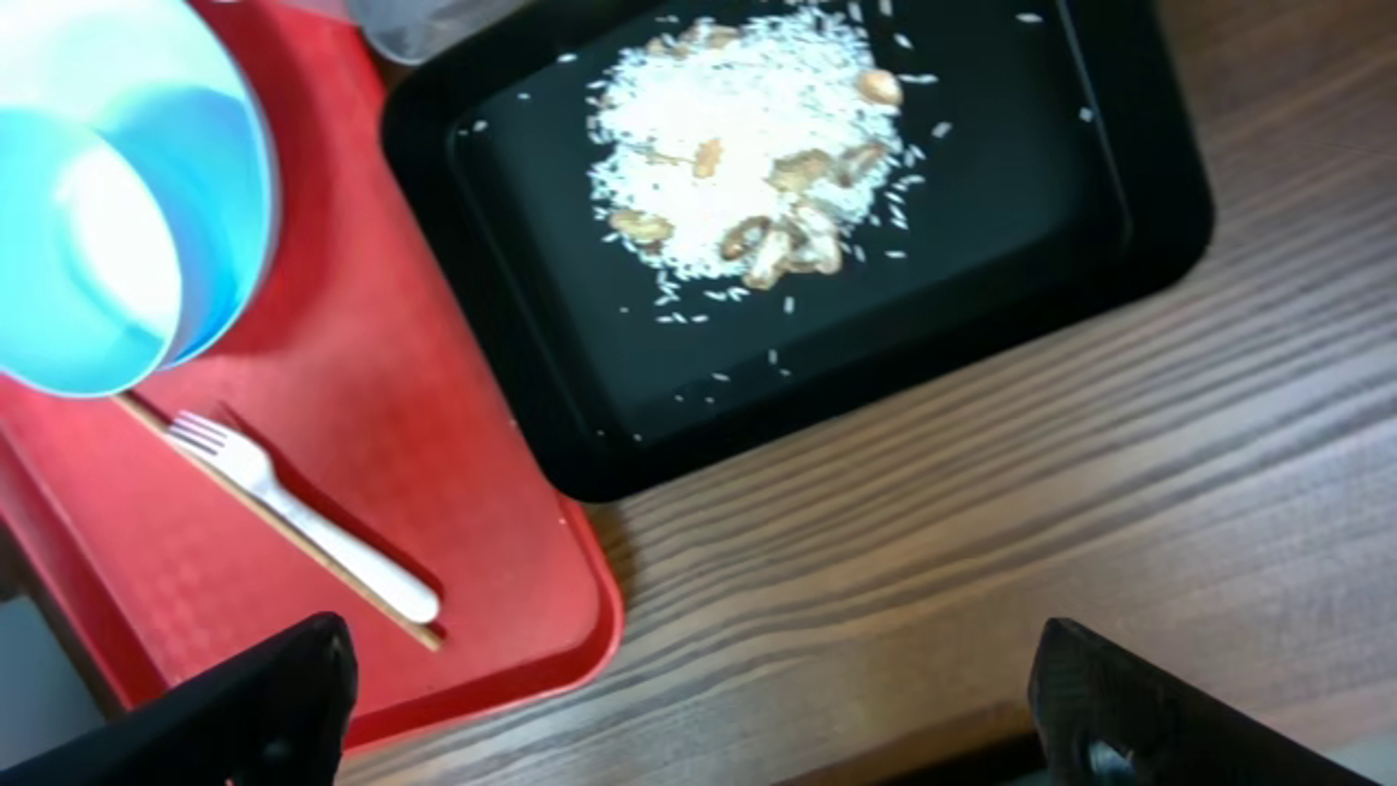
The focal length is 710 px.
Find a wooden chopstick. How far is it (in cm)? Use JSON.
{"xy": [302, 542], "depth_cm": 35.9}
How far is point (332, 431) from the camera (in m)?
0.349
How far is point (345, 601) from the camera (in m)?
0.373
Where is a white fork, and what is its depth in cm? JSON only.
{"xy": [197, 435], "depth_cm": 35.3}
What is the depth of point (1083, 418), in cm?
30.5
